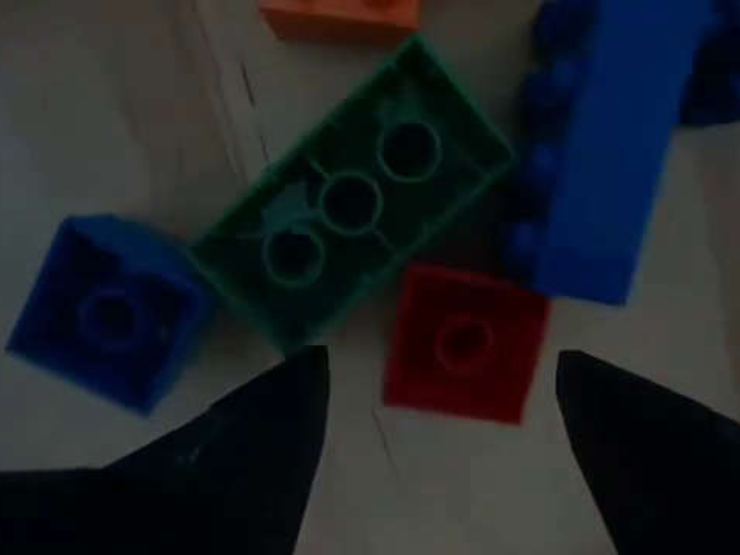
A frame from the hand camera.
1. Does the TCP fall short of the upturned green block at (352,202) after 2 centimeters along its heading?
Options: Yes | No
No
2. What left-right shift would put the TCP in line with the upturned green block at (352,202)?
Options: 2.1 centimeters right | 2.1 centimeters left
2.1 centimeters left
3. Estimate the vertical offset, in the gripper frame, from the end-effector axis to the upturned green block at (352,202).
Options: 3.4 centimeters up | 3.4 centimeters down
3.4 centimeters up
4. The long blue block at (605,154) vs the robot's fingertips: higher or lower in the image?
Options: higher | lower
higher
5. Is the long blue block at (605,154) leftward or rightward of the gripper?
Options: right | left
right
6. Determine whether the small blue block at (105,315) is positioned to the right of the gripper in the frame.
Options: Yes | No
No
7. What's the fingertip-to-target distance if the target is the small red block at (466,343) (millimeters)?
6 millimeters
